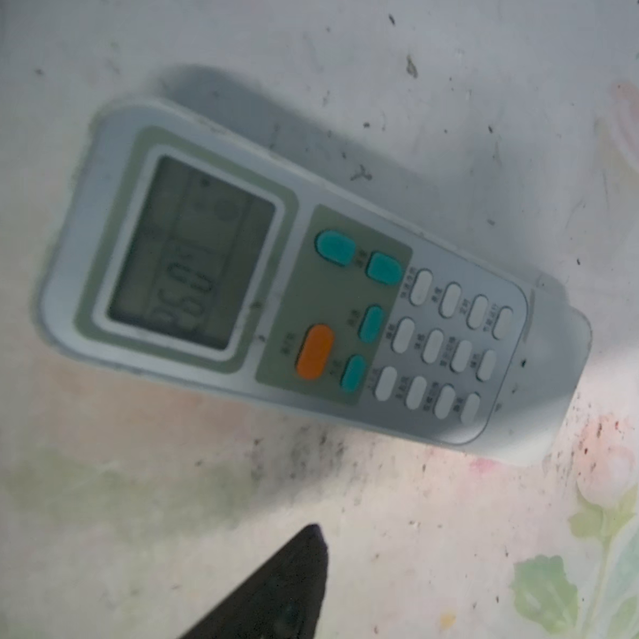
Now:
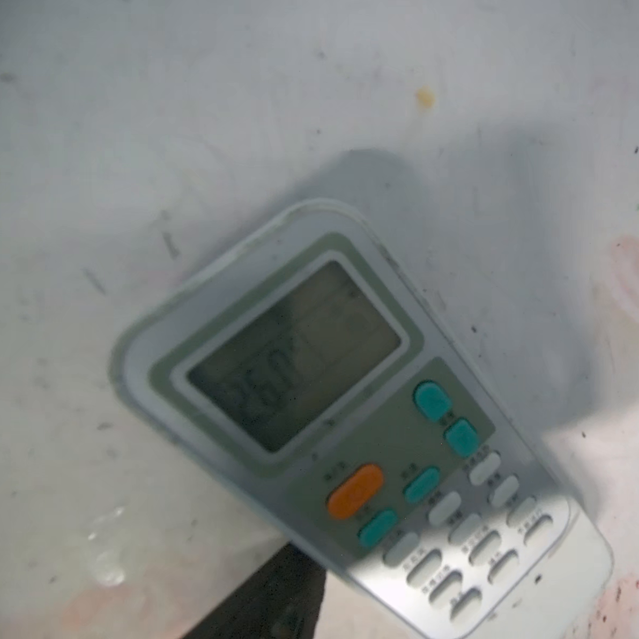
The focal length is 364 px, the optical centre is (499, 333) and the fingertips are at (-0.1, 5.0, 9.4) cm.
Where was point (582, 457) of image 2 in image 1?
[575, 284]
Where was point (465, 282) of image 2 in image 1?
[486, 82]
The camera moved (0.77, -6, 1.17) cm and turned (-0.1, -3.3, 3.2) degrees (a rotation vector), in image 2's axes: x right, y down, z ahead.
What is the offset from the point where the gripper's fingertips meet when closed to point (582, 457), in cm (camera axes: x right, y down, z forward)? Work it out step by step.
Same point in image 1: (575, 284)
Lens distortion: small
Without the rotation = (575, 284) rotated by (0.1, 3.3, -3.2) degrees = (594, 278)
Disparity in y = 278 − 457 = -179 px
Pixels from centre = 278 − 333 = -55 px
Depth = (focal length × move down − pixels from centre × move ahead) / disparity = (364 × (-6) − (-55) × 1.17) / (-179) = (-2184 − (-64.35)) / (-179) = -2119.65 / (-179) = 11.8 cm
Right of the camera ≈ 2.7 cm
Down from the camera ≈ 3.8 cm
Offset = (right, down, depth) − fingertips = (2.7, 3.8, 11.8) − (-0.1, 5.0, 9.4) = (2.8, -1.2, 2.4) cm
Is that point where the fingertips would close? no
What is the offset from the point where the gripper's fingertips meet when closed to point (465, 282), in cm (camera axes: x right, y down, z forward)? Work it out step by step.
Same point in image 1: (486, 82)
Lens distortion: small
Without the rotation = (486, 82) rotated by (0.1, 3.3, -3.2) degrees = (493, 82)
Disparity in y = 82 − 282 = -200 px
Pixels from centre = 82 − 333 = -251 px
Depth = (focal length × move down − pixels from centre × move ahead) / disparity = (364 × (-6) − (-251) × 1.17) / (-200) = (-2184 − (-293.67)) / (-200) = -1890.33 / (-200) = 9.5 cm
Right of the camera = (x − centre x) × depth / focal length = (465 − 499) × 9.5 / 364 = -0.9 cm
Down from the camera = (y − centre y) × depth / focal length = (282 − 333) × 9.5 / 364 = -1.3 cm
Offset = (right, down, depth) − fingertips = (-0.9, -1.3, 9.5) − (-0.1, 5.0, 9.4) = (-0.8, -6.3, 0.1) cm
Is that point where the fingertips would close? no
